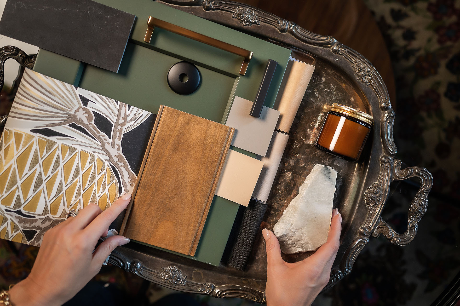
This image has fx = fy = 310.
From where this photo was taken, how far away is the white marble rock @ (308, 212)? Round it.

45 cm

